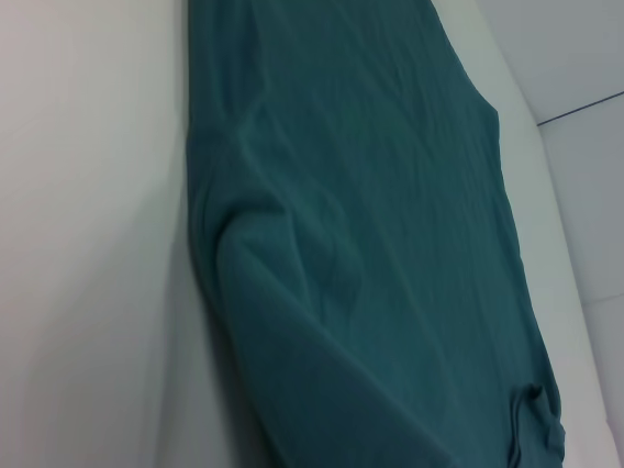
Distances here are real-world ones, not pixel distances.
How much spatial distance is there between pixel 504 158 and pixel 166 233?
2.278ft

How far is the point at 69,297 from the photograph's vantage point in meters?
0.182

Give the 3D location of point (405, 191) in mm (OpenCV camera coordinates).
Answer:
(64, -29, 457)

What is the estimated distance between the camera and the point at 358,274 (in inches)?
12.55

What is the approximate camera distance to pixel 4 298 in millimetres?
165

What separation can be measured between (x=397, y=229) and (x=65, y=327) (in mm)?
267

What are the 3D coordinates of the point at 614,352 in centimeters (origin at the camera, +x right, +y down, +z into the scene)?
(45.0, 17.6, 100.4)

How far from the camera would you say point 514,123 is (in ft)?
3.340

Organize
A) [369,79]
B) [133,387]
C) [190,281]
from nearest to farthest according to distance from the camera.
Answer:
[133,387]
[190,281]
[369,79]

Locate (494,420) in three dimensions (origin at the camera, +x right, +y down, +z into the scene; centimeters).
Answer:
(12.6, 12.9, 46.7)

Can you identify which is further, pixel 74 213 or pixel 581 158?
pixel 581 158

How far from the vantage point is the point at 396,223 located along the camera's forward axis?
1.370 feet

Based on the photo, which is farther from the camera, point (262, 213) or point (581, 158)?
point (581, 158)

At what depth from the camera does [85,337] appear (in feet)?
0.600

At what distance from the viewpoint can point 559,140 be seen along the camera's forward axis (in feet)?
4.009

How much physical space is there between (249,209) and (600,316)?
927 millimetres

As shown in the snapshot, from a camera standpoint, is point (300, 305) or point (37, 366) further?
point (300, 305)

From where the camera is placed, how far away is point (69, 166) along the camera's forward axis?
0.645ft

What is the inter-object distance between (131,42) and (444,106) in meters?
0.442

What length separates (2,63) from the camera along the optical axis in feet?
0.613

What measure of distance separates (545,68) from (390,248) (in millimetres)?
877

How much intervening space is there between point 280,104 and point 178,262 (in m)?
0.123

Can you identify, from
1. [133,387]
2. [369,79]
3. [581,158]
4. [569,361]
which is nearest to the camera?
[133,387]
